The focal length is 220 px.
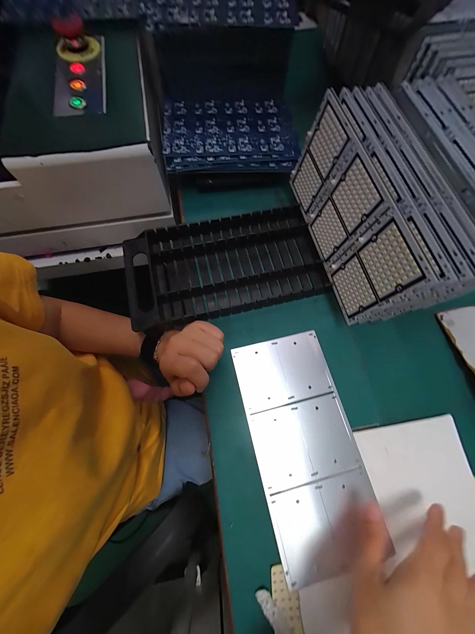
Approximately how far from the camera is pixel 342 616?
21.5 centimetres

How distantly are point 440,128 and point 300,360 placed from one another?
301 mm

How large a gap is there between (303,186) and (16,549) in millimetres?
452

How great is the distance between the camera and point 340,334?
11.84 inches

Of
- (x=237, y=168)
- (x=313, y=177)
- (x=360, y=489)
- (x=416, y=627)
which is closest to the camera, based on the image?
(x=416, y=627)

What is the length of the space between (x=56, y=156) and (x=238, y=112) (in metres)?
0.28

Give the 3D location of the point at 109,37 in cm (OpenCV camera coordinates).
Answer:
(-19.5, -42.5, 34.2)

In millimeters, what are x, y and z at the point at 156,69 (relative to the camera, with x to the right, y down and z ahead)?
(-124, -381, 346)

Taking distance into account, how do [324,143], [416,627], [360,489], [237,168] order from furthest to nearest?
1. [237,168]
2. [324,143]
3. [360,489]
4. [416,627]

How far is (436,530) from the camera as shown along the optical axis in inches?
8.10

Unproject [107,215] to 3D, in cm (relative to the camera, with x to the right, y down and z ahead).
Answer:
(-20.2, -15.7, 34.9)

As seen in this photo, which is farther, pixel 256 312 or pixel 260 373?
pixel 256 312

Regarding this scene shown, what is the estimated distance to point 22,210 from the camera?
313 mm

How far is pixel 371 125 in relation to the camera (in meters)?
0.24

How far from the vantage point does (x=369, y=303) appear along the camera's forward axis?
24.7 cm

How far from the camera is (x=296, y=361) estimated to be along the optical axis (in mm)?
290

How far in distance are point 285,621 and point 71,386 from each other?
30.7 centimetres

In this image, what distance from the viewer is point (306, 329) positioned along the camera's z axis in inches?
11.96

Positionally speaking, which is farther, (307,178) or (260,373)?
(307,178)

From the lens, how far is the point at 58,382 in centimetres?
21.2

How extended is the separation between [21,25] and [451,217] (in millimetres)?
641

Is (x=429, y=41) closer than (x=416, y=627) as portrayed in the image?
No

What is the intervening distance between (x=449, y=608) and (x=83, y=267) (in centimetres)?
61.3
